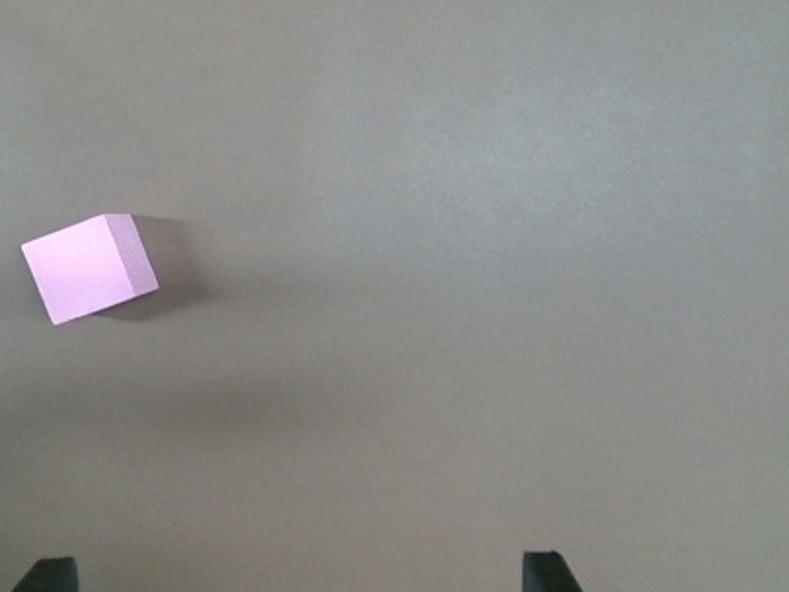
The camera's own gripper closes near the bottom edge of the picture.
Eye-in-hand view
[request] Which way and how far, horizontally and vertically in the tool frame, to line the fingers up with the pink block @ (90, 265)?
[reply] 16.2 cm left, 3.6 cm up
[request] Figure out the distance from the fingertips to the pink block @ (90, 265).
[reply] 38.5 cm
